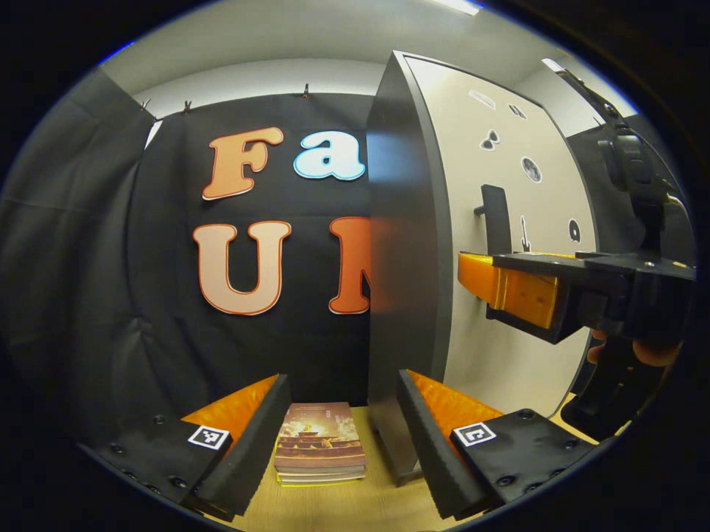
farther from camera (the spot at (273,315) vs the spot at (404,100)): spot at (273,315)
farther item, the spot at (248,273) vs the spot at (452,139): spot at (248,273)
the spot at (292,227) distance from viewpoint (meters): 0.653
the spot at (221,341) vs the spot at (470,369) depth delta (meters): 0.404
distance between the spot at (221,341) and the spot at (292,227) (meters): 0.470
